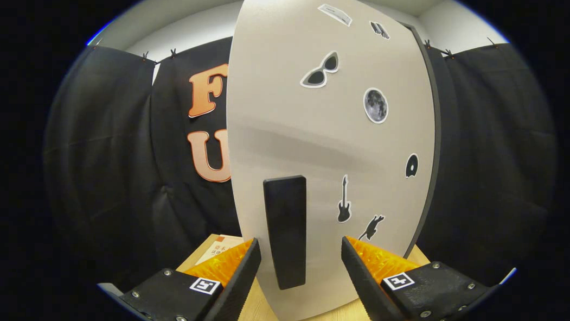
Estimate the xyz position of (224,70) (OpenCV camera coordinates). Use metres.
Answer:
(-0.278, -0.462, 0.670)

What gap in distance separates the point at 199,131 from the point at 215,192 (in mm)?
327

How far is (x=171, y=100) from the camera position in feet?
2.458

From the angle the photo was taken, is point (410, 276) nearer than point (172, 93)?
Yes

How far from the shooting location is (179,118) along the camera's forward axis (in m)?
0.751

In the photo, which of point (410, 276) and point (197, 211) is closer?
point (410, 276)

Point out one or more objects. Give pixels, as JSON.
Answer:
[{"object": "black upright handle", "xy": [285, 231]}]

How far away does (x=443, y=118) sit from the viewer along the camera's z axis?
583 mm

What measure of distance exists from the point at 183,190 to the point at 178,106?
49.3 centimetres

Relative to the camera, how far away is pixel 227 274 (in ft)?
0.285

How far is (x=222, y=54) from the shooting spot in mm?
669

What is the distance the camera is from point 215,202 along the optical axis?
2.578 feet

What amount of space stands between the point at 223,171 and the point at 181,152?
0.270m

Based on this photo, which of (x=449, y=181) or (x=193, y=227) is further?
(x=193, y=227)

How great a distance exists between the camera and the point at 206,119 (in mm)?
719

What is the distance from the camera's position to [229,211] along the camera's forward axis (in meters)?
0.776

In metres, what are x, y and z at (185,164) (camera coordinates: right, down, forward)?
(-0.491, 0.019, 0.781)

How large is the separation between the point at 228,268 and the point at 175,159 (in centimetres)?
87.1
